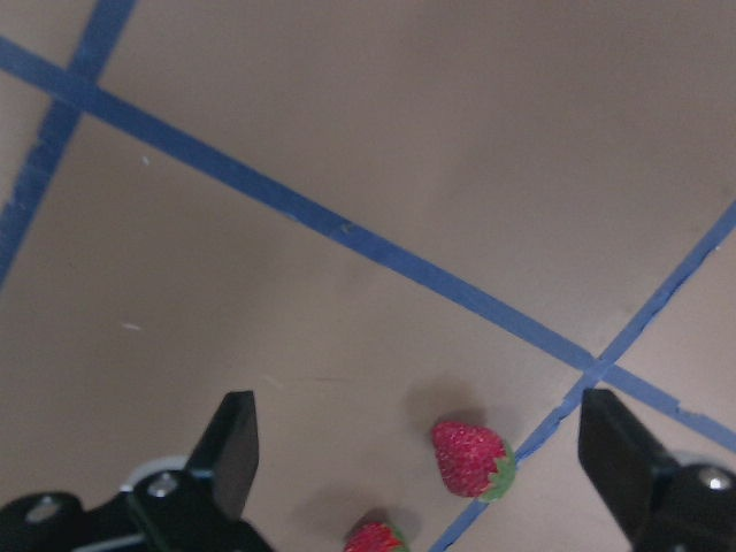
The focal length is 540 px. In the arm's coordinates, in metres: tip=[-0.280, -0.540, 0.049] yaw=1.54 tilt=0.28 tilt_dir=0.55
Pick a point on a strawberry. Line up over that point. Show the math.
Strawberry: at (476, 460)
Going straight down, the gripper lands at: (384, 305)
Gap right in the image: about 0.034 m
Gap up in the image: about -0.064 m
Image right, in the arm's axes = (cos(yaw), sin(yaw)) = (cos(1.54), sin(1.54)) = (0.031, 1.000)
Image up, in the arm's axes = (-sin(yaw), cos(yaw)) = (-1.000, 0.031)
Move = gap right * image right + gap up * image up = 0.034 * (0.031, 1.000) + (-0.064) * (-1.000, 0.031) = (0.065, 0.032) m
New position = tip + move = (-0.280, -0.540) + (0.065, 0.032) = (-0.215, -0.508) m
Length of the move = sqrt(0.065^2 + 0.032^2) = 0.072 m
Lined up already (within 0.02 m)? 0.072 >= 0.02, so no
